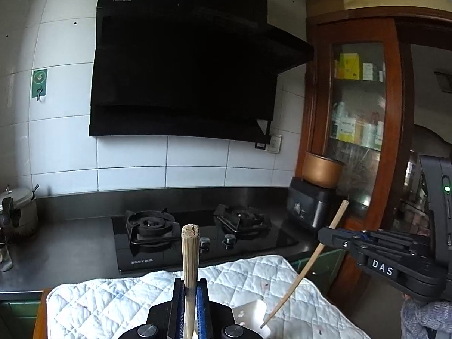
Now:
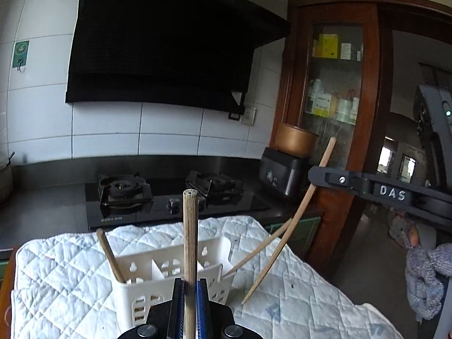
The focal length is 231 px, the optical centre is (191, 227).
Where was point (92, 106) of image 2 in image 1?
[117, 138]
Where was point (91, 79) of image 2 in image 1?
[115, 112]
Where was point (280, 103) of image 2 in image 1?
[305, 129]
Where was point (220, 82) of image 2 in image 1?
[245, 111]
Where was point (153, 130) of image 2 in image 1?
[180, 163]
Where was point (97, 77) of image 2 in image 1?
[120, 109]
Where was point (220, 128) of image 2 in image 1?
[246, 158]
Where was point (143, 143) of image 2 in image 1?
[170, 176]
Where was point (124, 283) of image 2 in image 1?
out of view
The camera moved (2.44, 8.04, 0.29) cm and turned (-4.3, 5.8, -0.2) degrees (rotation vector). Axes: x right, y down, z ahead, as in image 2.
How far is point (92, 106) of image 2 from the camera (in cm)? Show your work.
Match in image 1: (117, 138)
Lens distortion: too large to triangulate
Depth: about 87.0 cm
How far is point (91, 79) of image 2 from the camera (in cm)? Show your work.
Match in image 1: (115, 112)
Lens distortion: too large to triangulate
Depth: about 75.7 cm
